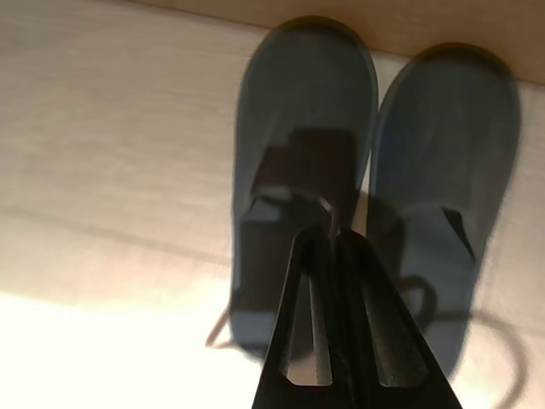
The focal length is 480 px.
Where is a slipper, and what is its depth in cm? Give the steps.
Position in the image: (451, 110)
Edges: (370, 185), (495, 221)
Span in the image = sqrt((495 - 370)^2 + (221 - 185)^2) = 130 px
Real span ≈ 9.9 cm
Depth = focal length * real span / span in the image = 480 * 9.9 / 130 = 36.6 cm
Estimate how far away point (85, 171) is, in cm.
39.9
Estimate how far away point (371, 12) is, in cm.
38.5
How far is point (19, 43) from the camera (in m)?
0.401
